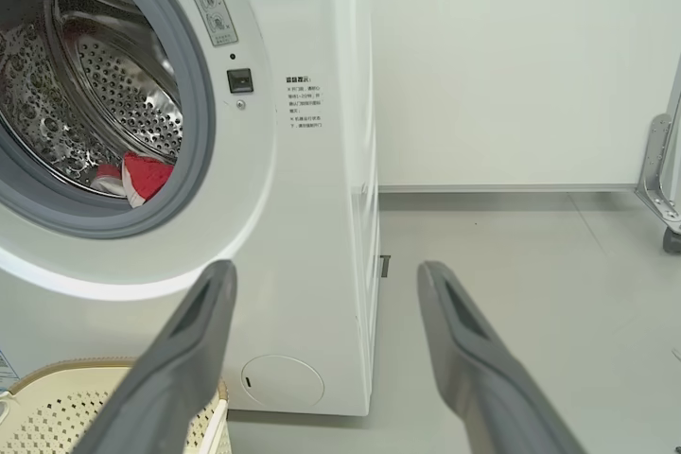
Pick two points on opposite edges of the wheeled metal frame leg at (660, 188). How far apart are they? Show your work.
True size ≈ 23.4 cm
Opposite edges: (649, 131), (673, 252)
Size in the image = √((673 − 649)² + (252 − 131)²) = 123 px
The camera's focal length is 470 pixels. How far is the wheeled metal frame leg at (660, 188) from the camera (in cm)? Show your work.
Distance = focal length × true size / size in the image = 470 × 23.4 / 123 = 89.4 cm
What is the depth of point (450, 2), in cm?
81.4
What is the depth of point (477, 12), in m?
0.816
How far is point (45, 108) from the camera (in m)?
0.702
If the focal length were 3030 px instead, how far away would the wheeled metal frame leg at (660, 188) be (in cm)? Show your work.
Distance = focal length × true size / size in the image = 3030 × 23.4 / 123 = 576.4 cm
